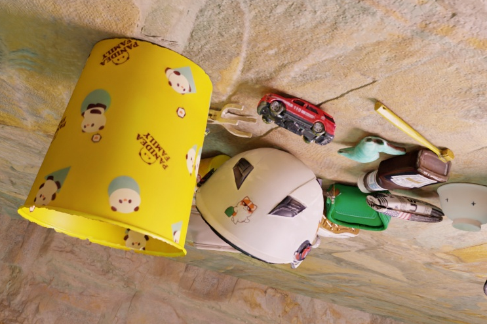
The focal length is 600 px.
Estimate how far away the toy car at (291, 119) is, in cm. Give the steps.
Edge pixels: (259, 100), (334, 136)
Actual size across the view ≈ 12.0 cm
Size in pixels = √((334 − 259)² + (136 − 100)²) = 83 px
Distance from the camera = focal length × actual size ÷ size in pixels = 600 × 12.0 ÷ 83 = 86.7 cm
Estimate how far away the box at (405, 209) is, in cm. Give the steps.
Edge pixels: (366, 199), (443, 216)
Actual size across the view ≈ 14.6 cm
Size in pixels = √((443 − 366)² + (216 − 199)²) = 79 px
Distance from the camera = focal length × actual size ÷ size in pixels = 600 × 14.6 ÷ 79 = 110.9 cm
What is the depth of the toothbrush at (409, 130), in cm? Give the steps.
Edge pixels: (374, 103), (452, 159)
Actual size across the view ≈ 13.9 cm
Size in pixels = √((452 − 374)² + (159 − 103)²) = 96 px
Distance from the camera = focal length × actual size ÷ size in pixels = 600 × 13.9 ÷ 96 = 86.9 cm
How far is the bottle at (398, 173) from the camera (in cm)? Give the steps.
Edge pixels: (357, 183), (450, 162)
Actual size across the view ≈ 16.1 cm
Size in pixels = √((450 − 357)² + (183 − 162)²) = 95 px
Distance from the camera = focal length × actual size ÷ size in pixels = 600 × 16.1 ÷ 95 = 101.7 cm
